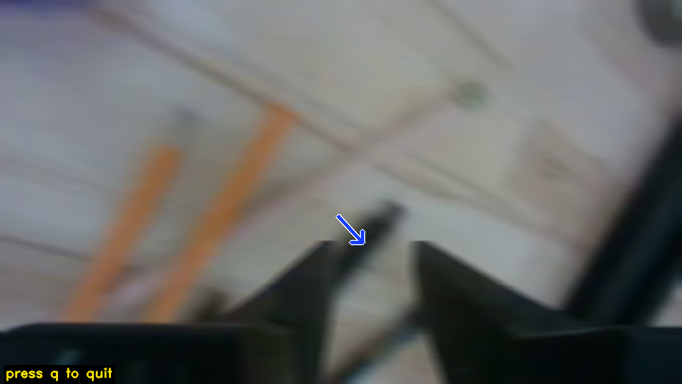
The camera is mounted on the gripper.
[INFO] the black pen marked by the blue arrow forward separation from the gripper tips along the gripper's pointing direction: 47 millimeters
